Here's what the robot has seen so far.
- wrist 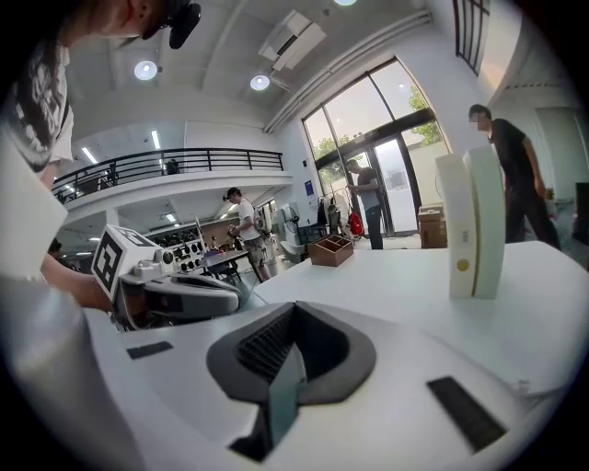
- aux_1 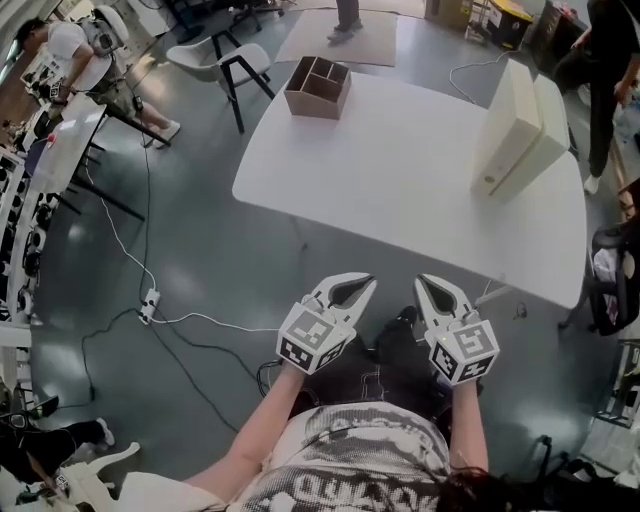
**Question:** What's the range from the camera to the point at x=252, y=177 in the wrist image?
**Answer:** The point at x=252, y=177 in the wrist image sits about 3.94m away.

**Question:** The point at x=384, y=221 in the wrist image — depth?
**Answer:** Around 3.12m.

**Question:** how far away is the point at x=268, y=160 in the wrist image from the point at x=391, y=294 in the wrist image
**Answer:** approx 5.16m

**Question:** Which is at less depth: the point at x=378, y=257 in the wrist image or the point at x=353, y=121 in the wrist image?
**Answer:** The point at x=378, y=257 in the wrist image is closer to the camera.

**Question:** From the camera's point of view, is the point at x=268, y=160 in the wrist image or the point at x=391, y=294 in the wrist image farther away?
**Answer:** The point at x=268, y=160 in the wrist image is the more distant one.

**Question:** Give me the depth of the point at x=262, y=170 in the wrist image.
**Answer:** Looks like 4.11m.

